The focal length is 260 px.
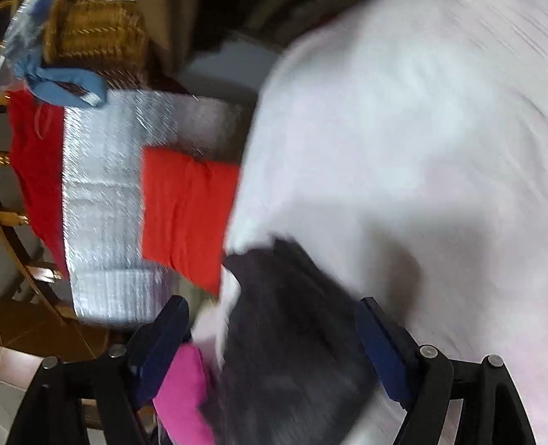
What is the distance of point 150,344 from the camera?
72mm

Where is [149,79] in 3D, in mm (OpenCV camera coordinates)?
(-279, -325, 465)

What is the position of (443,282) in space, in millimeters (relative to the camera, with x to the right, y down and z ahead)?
(109, 38, 135)

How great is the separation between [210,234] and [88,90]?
480 millimetres

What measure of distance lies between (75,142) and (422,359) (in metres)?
0.95

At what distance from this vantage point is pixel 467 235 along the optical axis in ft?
0.40

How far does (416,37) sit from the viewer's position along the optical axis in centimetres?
14.9

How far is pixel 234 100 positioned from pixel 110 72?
1.606 ft

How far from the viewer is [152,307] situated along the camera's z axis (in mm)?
983

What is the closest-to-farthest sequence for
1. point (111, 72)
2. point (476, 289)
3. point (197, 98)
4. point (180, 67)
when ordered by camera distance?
point (476, 289), point (111, 72), point (180, 67), point (197, 98)

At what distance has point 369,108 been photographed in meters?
0.21

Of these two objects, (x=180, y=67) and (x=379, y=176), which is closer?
(x=379, y=176)

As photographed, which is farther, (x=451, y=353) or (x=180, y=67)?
(x=180, y=67)

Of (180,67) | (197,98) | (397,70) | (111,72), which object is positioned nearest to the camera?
(397,70)

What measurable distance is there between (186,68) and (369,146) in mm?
744

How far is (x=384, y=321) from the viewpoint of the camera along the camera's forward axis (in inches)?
3.47

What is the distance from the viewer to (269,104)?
1.515 feet

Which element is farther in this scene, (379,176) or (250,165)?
(250,165)

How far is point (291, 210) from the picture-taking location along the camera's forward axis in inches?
13.39

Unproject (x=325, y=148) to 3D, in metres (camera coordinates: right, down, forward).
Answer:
(0.058, -0.083, 0.276)

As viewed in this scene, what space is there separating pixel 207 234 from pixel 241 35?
65.0 centimetres

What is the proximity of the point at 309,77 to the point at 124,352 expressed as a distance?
1.192 ft

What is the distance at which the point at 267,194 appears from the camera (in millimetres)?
423
